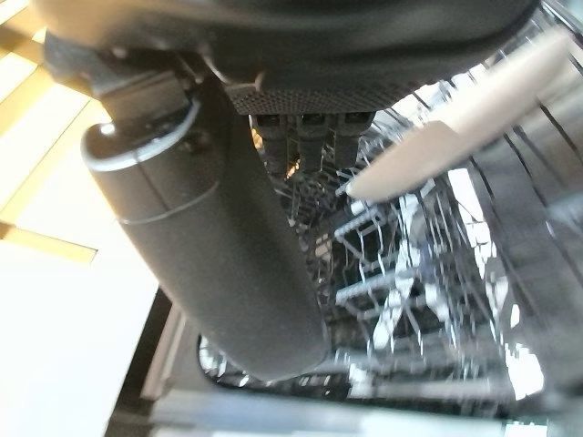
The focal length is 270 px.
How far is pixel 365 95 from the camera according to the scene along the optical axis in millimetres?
73

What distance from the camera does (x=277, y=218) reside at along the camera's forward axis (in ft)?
0.23

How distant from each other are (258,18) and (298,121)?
0.09 m

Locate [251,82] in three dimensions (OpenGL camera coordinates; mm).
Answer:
(-8, 30, -57)

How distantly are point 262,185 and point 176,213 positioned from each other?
0.02 meters

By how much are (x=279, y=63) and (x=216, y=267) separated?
0.04 metres

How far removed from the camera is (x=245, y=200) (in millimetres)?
61

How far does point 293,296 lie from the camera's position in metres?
0.08

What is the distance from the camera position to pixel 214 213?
0.187ft

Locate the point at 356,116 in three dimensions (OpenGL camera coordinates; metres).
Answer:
(0.028, 0.048, -0.119)

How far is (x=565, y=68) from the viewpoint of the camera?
0.633ft

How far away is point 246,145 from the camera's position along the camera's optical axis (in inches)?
2.43

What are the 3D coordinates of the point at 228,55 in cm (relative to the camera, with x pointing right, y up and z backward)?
(-1.1, 3.0, -4.8)

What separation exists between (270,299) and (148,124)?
47 millimetres

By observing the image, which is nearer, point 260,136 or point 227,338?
point 227,338

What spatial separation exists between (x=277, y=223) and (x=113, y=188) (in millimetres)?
36

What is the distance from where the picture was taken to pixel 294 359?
0.08m

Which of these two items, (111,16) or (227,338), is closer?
(111,16)

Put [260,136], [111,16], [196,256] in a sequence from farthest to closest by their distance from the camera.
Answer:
[260,136] > [196,256] > [111,16]

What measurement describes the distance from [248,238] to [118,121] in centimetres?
3.4

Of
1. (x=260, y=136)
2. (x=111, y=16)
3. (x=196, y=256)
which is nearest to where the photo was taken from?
(x=111, y=16)

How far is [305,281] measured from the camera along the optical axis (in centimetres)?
8.2

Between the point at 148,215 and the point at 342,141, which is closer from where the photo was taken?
the point at 148,215
